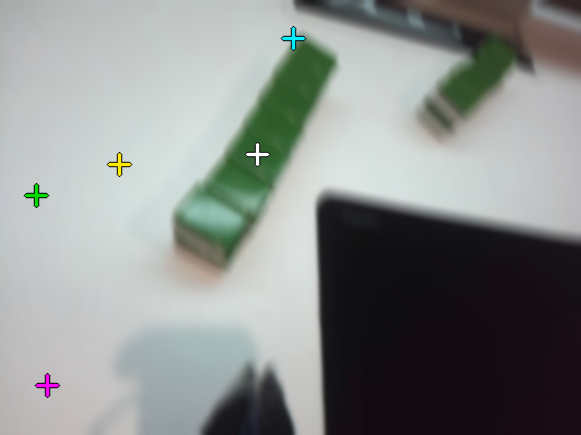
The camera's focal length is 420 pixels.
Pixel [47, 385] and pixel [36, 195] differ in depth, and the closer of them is pixel [47, 385].
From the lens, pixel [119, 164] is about 330 mm away.
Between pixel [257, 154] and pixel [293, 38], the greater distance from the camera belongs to pixel [293, 38].
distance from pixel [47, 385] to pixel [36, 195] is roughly 130 mm
